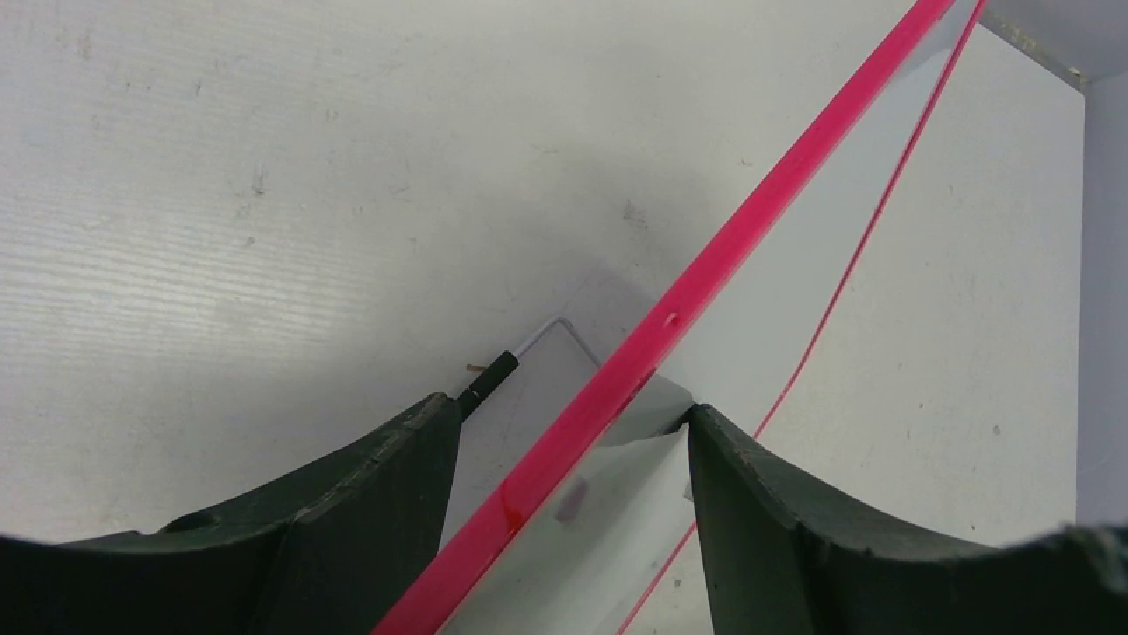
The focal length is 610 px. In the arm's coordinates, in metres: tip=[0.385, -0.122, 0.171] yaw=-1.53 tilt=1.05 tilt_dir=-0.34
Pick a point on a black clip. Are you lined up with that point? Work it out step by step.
Black clip: at (488, 379)
Going straight down, the gripper lands at: (569, 412)
Offset right in the picture ≈ 0.043 m (measured in the arm's xy plane; from this camera angle, the point appears left of the landing spot)
Offset up in the picture ≈ 0.007 m
Picture right, in the arm's axes = (cos(yaw), sin(yaw)) = (cos(-1.53), sin(-1.53)) = (0.041, -0.999)
Picture up, in the arm's axes = (-sin(yaw), cos(yaw)) = (0.999, 0.041)
Move = offset right × picture right + offset up × picture up = 0.043 × (0.041, -0.999) + 0.007 × (0.999, 0.041) = (0.009, -0.043) m
New position = tip + move = (0.385, -0.122) + (0.009, -0.043) = (0.394, -0.165) m
Distance to move = √(0.009² + (-0.043)²) = 0.044 m
Lined up (within 0.02 m)? 0.044 ≥ 0.02, so no
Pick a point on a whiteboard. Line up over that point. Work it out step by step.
Whiteboard: at (786, 288)
Going straight down, the gripper lands at: (569, 412)
Offset right in the picture ≈ 0.061 m
Offset up in the picture ≈ 0.034 m
Picture right, in the arm's axes = (cos(yaw), sin(yaw)) = (cos(-1.53), sin(-1.53)) = (0.041, -0.999)
Picture up, in the arm's axes = (-sin(yaw), cos(yaw)) = (0.999, 0.041)
Move = offset right × picture right + offset up × picture up = 0.061 × (0.041, -0.999) + 0.034 × (0.999, 0.041) = (0.036, -0.060) m
New position = tip + move = (0.385, -0.122) + (0.036, -0.060) = (0.421, -0.182) m
Distance to move = √(0.036² + (-0.060)²) = 0.070 m
Lined up to begin with (within 0.02 m)? 0.070 ≥ 0.02, so no
